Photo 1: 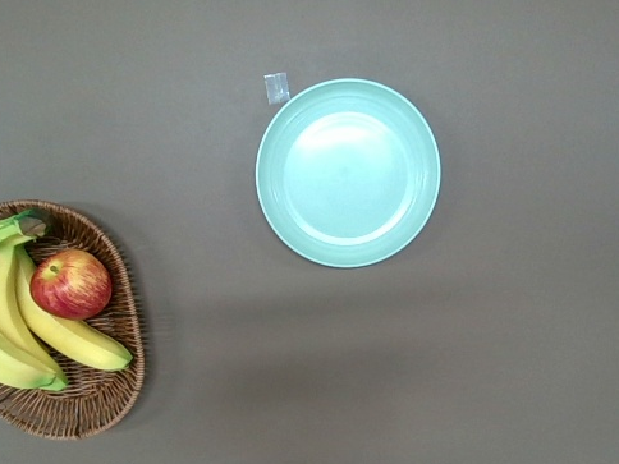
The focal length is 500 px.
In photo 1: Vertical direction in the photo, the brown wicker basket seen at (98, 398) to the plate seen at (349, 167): up.
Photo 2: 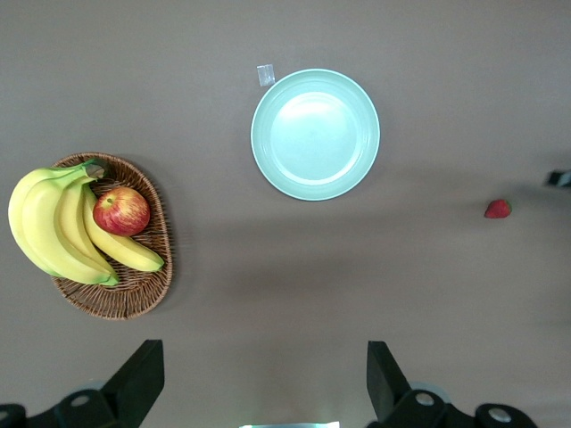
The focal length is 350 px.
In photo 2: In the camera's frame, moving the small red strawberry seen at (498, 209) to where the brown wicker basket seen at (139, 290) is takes 598 mm left, 139 mm down and 31 mm forward.
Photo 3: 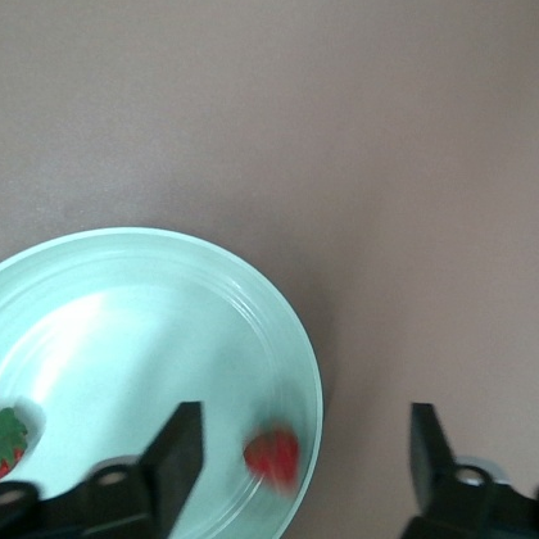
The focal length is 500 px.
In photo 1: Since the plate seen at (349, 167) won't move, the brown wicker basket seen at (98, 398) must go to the right in the image to meet it.
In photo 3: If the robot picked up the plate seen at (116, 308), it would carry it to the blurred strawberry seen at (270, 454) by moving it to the right in the frame.
